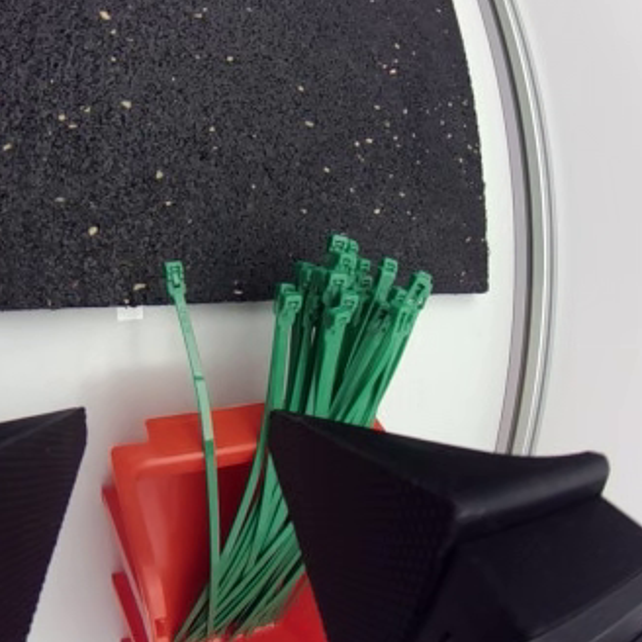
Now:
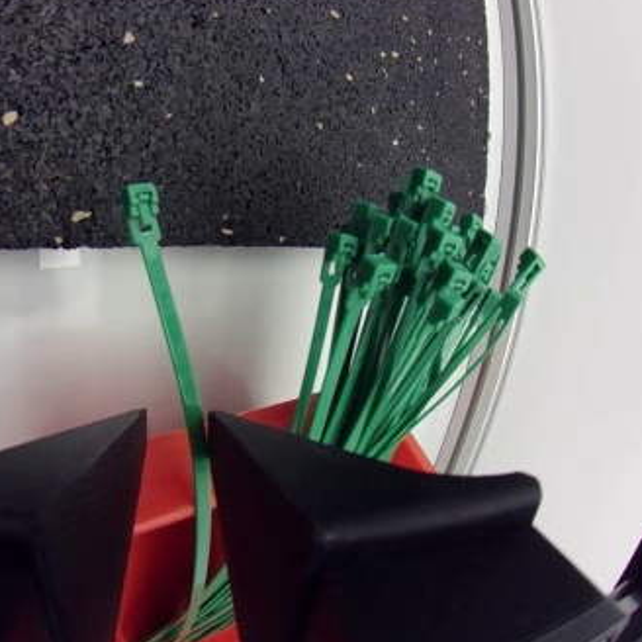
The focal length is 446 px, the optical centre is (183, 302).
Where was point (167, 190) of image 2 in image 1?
[192, 268]
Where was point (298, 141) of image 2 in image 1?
[287, 225]
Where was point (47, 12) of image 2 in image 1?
[108, 165]
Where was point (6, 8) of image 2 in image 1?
[83, 164]
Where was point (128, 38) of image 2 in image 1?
[159, 174]
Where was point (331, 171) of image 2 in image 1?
[318, 242]
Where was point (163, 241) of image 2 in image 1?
[190, 297]
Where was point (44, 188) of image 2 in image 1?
[116, 271]
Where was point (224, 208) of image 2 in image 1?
[234, 276]
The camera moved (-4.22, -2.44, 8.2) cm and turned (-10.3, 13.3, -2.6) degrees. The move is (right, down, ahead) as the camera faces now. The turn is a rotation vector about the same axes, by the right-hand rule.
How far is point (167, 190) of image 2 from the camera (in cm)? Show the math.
Match in image 1: (192, 268)
Lens distortion: small
With the camera's turn undone = (192, 268) rotated by (10.3, -13.3, 2.6) degrees = (89, 181)
Disparity in x = 89 - 167 = -78 px
Pixels from centre = 89 - 183 = -94 px
Depth = (focal length * move right - pixels from centre * move ahead) / disparity = (446 * (-4.22) - (-94) * 8.2) / (-78) = (-1882.12 - (-770.8)) / (-78) = -1111.32 / (-78) = 14.2 cm
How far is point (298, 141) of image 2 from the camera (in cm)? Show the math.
Match in image 1: (287, 225)
Lens distortion: too large to triangulate
Depth ~ 17.2 cm
